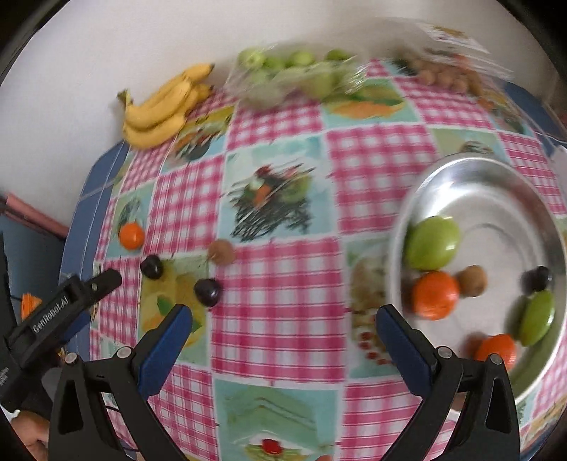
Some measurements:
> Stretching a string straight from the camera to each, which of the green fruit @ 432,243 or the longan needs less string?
the green fruit
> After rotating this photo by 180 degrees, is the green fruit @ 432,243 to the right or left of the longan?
left
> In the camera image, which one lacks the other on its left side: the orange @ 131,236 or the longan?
the orange
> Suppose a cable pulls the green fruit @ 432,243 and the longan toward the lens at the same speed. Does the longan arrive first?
no
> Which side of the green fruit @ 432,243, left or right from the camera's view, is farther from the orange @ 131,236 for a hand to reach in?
right
